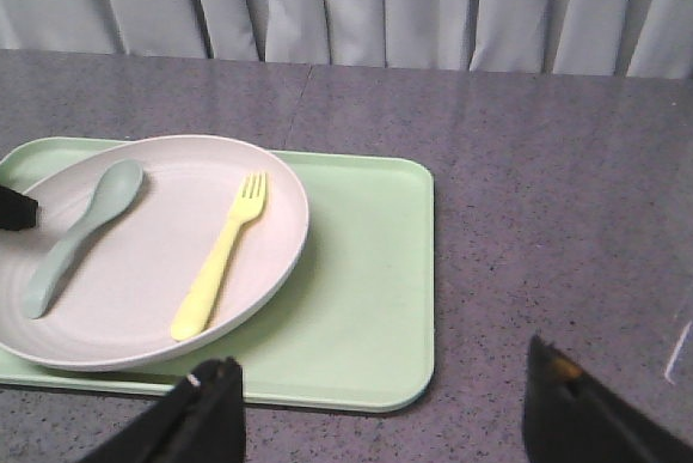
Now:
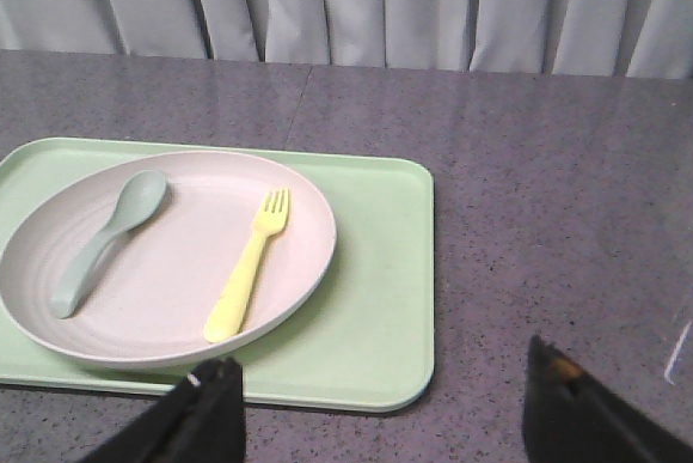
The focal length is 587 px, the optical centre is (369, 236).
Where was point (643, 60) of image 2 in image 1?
[643, 60]
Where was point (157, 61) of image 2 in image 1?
[156, 61]
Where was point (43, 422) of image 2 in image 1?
[42, 423]
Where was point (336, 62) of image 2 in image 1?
[336, 62]
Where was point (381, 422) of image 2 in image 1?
[381, 423]
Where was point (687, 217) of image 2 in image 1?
[688, 216]
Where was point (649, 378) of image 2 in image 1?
[649, 378]
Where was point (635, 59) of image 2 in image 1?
[635, 59]
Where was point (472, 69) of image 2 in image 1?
[472, 69]
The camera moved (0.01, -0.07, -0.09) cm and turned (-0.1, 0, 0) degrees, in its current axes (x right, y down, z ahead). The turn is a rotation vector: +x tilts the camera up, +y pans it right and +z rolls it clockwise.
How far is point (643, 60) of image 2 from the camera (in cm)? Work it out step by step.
In image 1: (643, 60)
Lens distortion: small
Corrected for the turn = (643, 60) rotated by (0.1, 0, 0) degrees = (643, 59)
Parallax in y = 59 - 60 = -1 px, too small to triangulate
Depth ≈ 70.1 cm
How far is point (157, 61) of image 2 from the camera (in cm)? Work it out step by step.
In image 1: (156, 61)
Lens distortion: small
Corrected for the turn = (156, 61) rotated by (0.1, 0, 0) degrees = (156, 60)
Parallax in x = 156 - 157 = -1 px, too small to triangulate
Depth ≈ 72.7 cm
